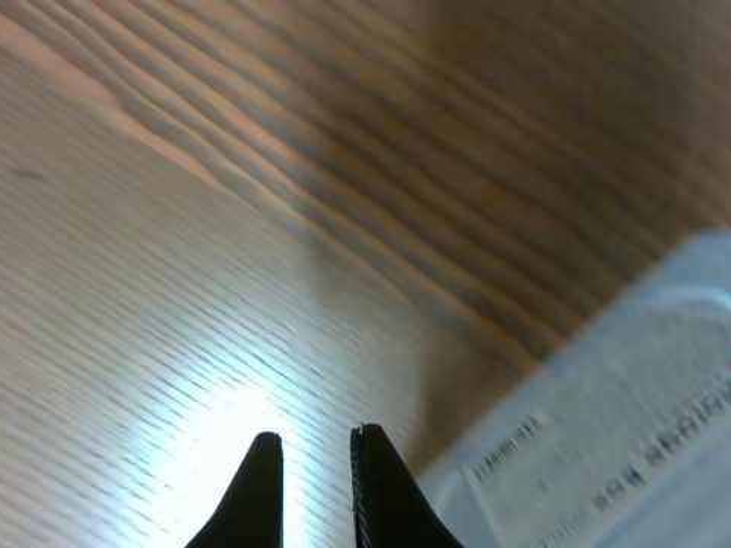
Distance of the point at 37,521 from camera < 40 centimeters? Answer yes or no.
yes

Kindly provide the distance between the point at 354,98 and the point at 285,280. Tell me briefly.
The distance from the point at 354,98 to the point at 285,280 is 6.8 centimeters.

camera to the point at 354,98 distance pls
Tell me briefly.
The camera is separated from the point at 354,98 by 17.1 centimeters.

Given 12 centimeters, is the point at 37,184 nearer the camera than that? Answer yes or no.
no

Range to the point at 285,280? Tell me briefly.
The point at 285,280 lies at roughly 17.6 centimeters from the camera.

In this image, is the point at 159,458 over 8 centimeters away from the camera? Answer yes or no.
yes

